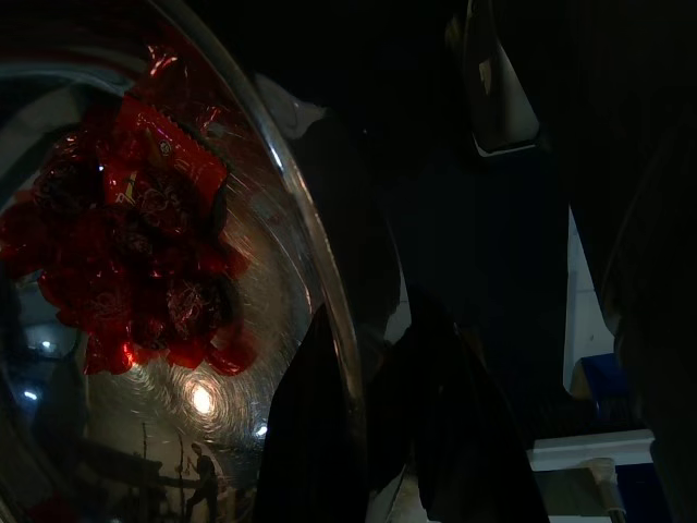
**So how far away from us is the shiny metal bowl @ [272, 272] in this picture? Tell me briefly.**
The shiny metal bowl @ [272, 272] sits about 0.129 m away.

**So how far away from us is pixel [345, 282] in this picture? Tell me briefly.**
Pixel [345, 282] sits about 0.065 m away.

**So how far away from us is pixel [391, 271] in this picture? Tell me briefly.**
Pixel [391, 271] sits about 0.072 m away.

